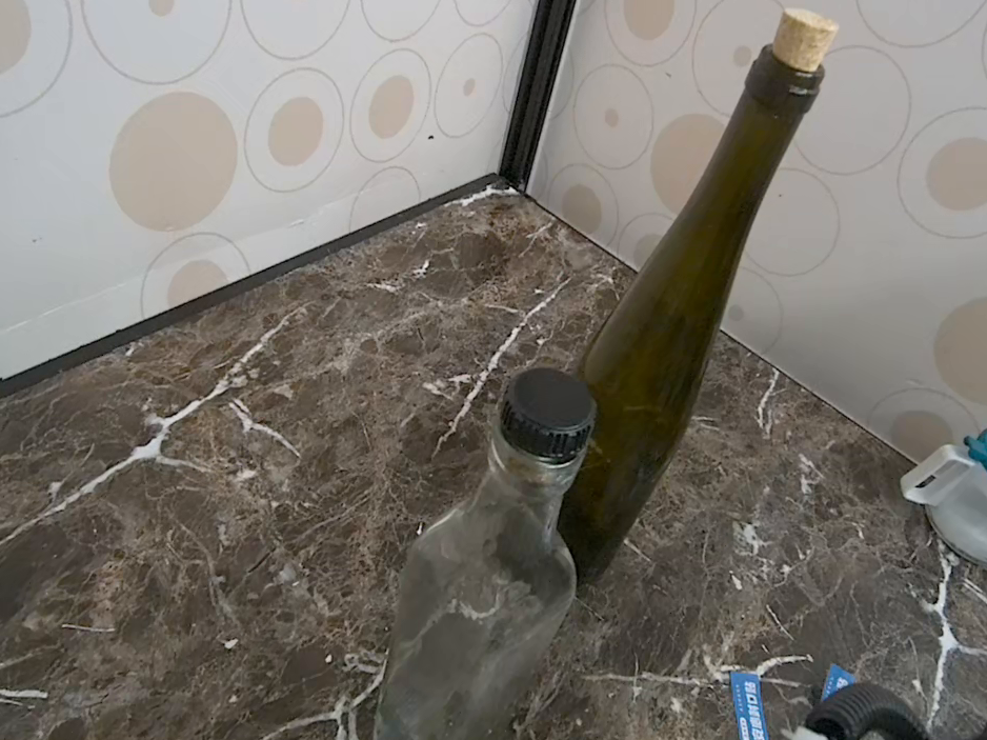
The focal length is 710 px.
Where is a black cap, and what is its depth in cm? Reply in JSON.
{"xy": [550, 405], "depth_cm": 21.0}
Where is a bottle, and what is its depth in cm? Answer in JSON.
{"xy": [487, 581], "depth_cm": 25.1}
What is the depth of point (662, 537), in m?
0.538
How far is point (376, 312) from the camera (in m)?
0.629
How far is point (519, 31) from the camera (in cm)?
76.4
